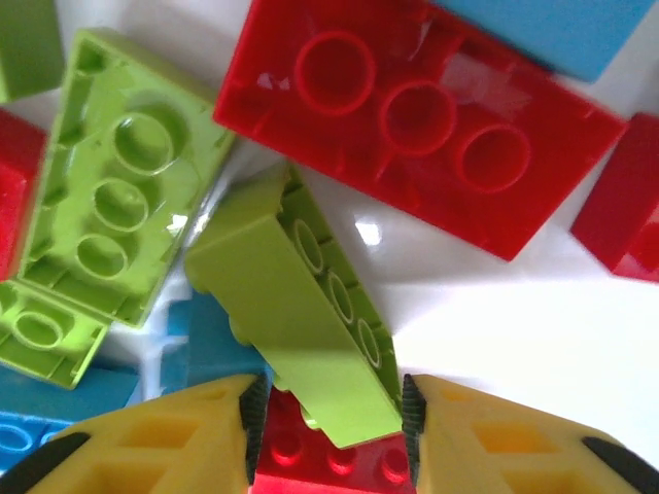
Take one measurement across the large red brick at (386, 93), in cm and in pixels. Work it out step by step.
Real size ≈ 6.4 cm
Endpoints: (245, 24), (575, 185)
Size in the image = √((575 - 245)² + (185 - 24)²) = 367 px
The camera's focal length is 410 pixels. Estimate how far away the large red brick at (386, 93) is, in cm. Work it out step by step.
Distance = focal length × real size / size in the image = 410 × 6.4 / 367 = 7.1 cm
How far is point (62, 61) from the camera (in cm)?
8.4
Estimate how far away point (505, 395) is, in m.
0.133
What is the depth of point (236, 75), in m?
0.066
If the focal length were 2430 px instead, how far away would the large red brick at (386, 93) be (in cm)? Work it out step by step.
Distance = focal length × real size / size in the image = 2430 × 6.4 / 367 = 42.4 cm
